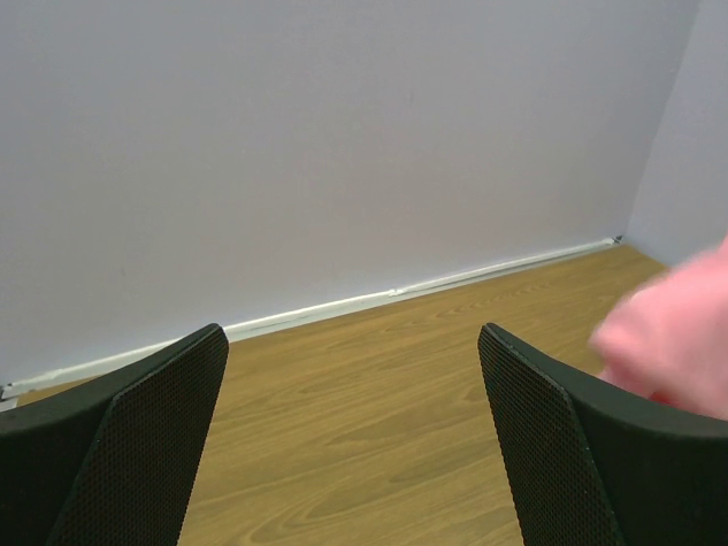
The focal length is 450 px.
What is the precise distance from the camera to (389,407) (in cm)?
57.3

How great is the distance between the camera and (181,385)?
0.115m

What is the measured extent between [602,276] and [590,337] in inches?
7.81

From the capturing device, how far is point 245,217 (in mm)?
644

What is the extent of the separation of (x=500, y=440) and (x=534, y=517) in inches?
1.09

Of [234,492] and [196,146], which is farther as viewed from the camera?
[196,146]

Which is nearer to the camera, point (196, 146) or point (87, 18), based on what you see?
point (87, 18)

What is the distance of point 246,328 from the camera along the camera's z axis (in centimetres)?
71.9

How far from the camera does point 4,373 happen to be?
624 millimetres

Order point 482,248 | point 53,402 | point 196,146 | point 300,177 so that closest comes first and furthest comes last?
point 53,402
point 196,146
point 300,177
point 482,248

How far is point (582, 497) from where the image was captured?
7.8 cm

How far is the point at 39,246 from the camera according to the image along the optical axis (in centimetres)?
56.1

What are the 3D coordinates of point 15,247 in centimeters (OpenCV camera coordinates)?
(-42.7, -3.1, 55.1)

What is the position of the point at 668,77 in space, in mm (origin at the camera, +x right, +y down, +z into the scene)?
(551, -354, 803)

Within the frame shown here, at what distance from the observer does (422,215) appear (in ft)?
2.487

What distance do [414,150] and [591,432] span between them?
652 mm

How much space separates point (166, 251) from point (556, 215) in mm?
706

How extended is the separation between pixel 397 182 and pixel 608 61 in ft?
1.349

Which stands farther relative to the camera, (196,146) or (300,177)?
(300,177)

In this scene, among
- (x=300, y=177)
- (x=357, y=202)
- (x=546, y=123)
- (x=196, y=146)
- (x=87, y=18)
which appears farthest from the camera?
(x=546, y=123)

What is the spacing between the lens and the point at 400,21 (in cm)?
58.4

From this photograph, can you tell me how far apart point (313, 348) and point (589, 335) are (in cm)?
42.7

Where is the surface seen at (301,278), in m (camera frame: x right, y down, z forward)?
(-0.101, 0.009, 0.732)
